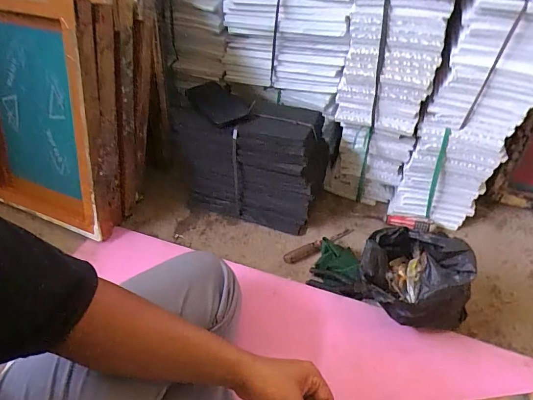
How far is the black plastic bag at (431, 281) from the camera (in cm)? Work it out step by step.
Edge pixels: (360, 271), (477, 271)
Real size ~ 20.8 cm
Apparent size = 477 - 360 = 117 px
Focal length ~ 370 px
Distance = focal length * real size / apparent size = 370 * 20.8 / 117 = 65.8 cm
